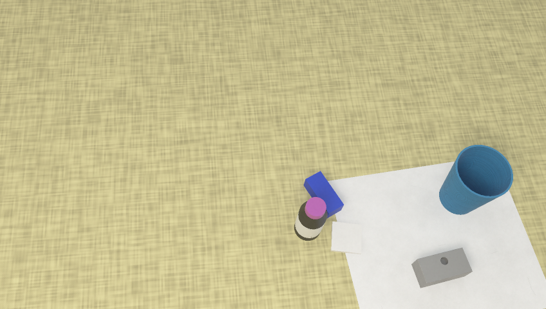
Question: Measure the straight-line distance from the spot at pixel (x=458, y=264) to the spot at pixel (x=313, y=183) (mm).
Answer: 256

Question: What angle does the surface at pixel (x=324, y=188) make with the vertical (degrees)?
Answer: 90

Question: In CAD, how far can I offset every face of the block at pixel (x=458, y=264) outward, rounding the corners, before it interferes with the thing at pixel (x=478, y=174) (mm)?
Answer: 63

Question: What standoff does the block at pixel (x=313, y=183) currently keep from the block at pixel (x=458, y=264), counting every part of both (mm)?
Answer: 139

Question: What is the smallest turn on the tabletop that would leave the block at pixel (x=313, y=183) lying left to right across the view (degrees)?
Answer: 58

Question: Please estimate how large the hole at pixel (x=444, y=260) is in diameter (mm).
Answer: 12

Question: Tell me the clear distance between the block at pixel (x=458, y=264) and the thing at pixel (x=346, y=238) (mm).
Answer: 82

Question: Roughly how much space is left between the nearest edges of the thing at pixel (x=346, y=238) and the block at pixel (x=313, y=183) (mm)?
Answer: 10

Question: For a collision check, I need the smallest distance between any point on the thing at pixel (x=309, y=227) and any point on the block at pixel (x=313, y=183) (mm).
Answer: 13

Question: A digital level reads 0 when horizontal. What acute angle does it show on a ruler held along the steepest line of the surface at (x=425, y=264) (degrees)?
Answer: 0

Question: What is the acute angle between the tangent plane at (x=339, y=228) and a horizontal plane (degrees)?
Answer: 0

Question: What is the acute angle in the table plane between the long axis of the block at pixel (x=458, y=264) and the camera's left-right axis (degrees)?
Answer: 15

